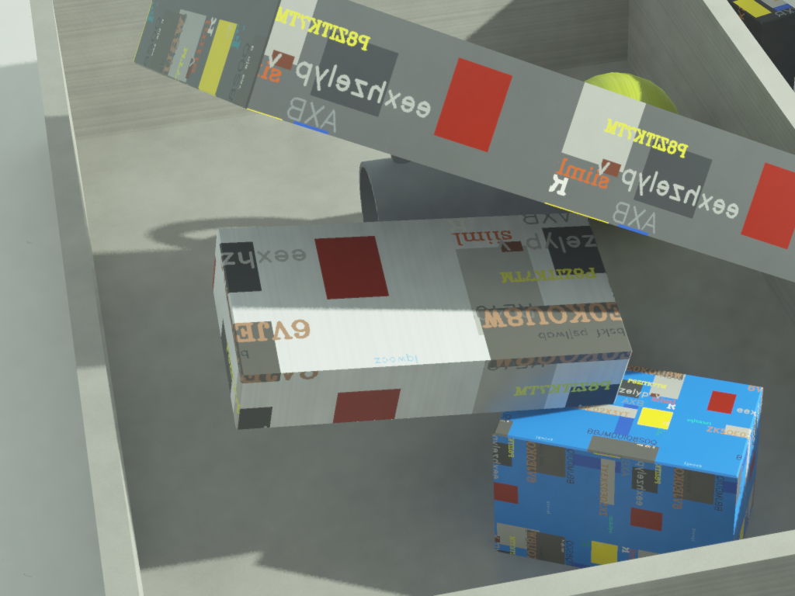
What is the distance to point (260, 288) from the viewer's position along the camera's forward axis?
90.0 cm

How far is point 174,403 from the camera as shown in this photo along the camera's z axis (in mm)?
1068

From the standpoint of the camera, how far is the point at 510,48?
131.5 centimetres

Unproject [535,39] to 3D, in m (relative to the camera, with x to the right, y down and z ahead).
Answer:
(0.092, -0.172, 1.315)

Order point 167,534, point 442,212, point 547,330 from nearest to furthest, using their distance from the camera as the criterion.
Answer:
point 547,330, point 167,534, point 442,212

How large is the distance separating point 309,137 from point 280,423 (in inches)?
16.30

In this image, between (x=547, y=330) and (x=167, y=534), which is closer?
(x=547, y=330)

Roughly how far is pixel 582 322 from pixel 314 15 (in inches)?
7.92

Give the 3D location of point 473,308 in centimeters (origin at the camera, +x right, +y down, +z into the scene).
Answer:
(3.5, 0.5, 90.8)

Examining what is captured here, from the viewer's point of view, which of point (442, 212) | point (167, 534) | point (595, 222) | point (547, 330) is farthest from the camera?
point (595, 222)

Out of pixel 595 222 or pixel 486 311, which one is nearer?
pixel 486 311

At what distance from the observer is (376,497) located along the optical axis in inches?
39.39

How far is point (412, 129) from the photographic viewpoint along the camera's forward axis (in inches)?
32.92

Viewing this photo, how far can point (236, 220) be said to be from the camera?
1205 millimetres

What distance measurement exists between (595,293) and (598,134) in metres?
0.09

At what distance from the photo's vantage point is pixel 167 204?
4.012 ft

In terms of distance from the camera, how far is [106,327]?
3.691ft

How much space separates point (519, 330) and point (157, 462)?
0.760 ft

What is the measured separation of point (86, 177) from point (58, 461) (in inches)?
10.59

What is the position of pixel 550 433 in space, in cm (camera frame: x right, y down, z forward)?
(7.1, 6.3, 91.8)

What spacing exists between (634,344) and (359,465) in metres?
0.18

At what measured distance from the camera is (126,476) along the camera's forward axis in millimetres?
1022
